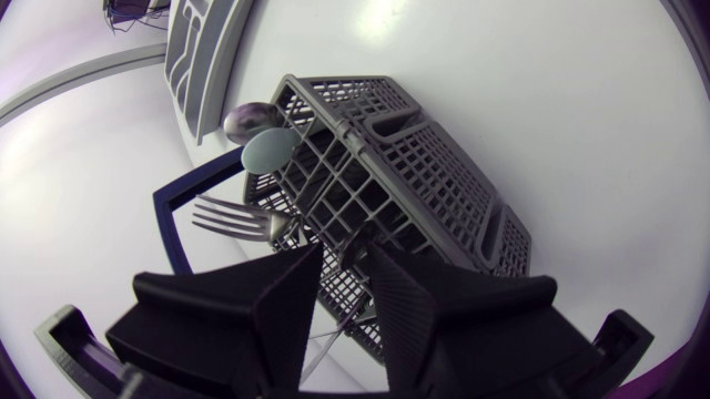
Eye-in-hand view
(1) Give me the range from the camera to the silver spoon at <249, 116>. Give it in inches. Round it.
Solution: 5
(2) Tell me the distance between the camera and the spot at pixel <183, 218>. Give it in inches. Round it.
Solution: 24
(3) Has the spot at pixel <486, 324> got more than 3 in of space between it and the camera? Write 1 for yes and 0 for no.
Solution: 0
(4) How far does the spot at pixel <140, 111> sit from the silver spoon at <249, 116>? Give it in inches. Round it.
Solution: 37
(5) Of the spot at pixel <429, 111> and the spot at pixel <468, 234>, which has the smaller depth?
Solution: spot at pixel <468, 234>
